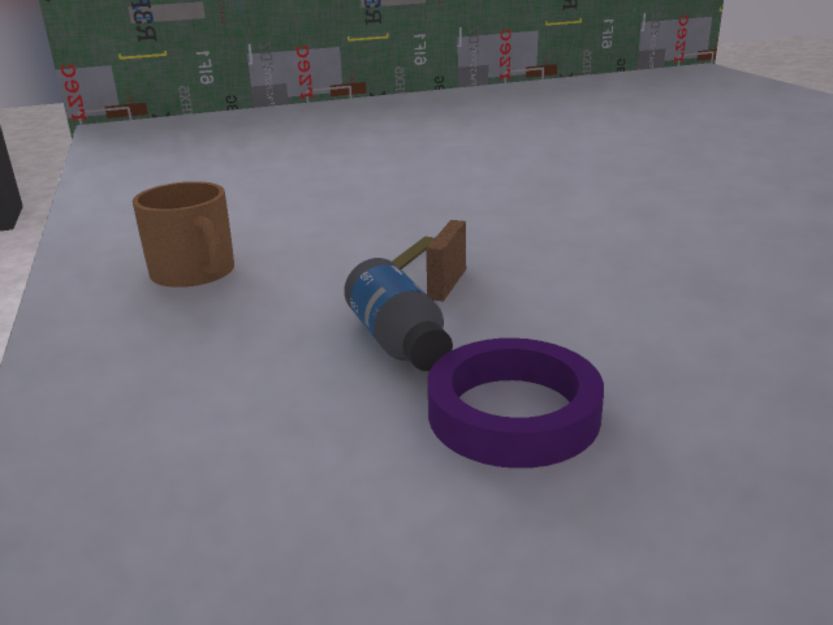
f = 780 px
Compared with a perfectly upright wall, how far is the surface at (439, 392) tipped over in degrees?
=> 89
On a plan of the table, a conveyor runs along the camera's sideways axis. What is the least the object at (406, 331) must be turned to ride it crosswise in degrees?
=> 22
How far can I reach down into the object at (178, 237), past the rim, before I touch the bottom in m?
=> 0.07
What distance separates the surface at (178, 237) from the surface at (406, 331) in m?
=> 0.24
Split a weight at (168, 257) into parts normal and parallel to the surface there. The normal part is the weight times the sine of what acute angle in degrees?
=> 1
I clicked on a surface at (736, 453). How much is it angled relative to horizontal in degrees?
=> 0
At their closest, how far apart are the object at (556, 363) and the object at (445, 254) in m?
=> 0.11
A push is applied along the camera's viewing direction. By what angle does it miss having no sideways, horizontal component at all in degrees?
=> 63
